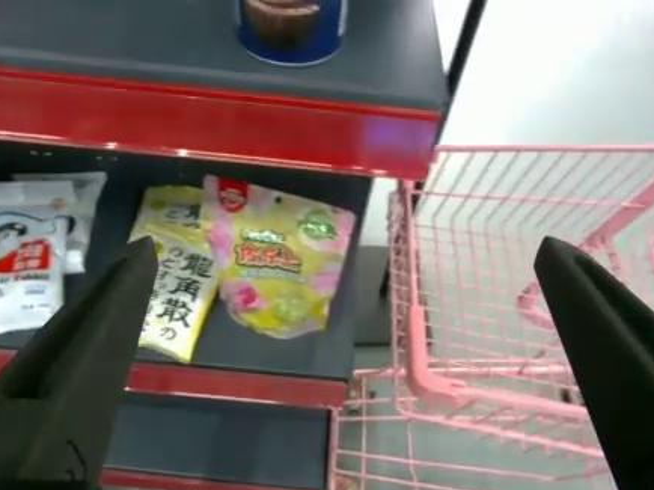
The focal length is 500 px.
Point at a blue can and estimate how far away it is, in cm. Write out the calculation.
Pixel: (288, 29)
Edge pixels: (238, 33), (342, 33)
Size in pixels = 342 - 238 = 104 px
True size ~ 6.0 cm
Distance = focal length * true size / size in pixels = 500 * 6.0 / 104 = 28.8 cm
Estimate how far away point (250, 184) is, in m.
0.560
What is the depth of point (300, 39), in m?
0.272
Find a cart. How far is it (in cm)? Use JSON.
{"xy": [466, 453], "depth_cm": 107.1}
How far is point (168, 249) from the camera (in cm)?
69.0
